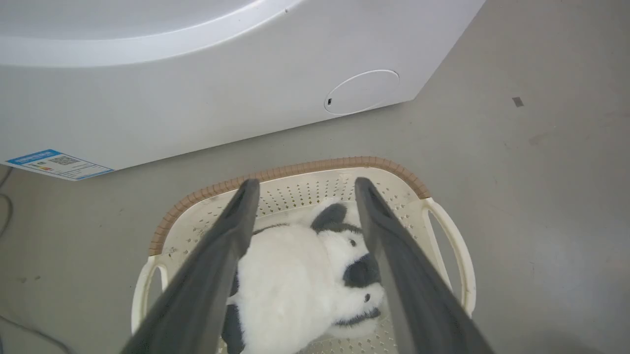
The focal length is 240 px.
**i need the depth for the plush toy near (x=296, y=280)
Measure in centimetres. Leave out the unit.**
25.8

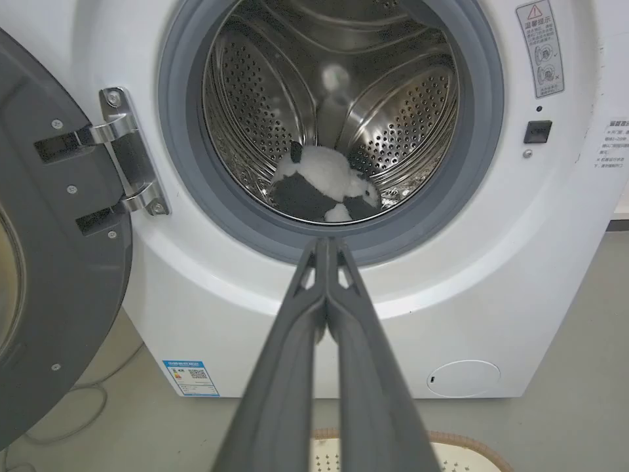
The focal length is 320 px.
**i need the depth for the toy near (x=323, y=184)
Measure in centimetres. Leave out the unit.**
57.4

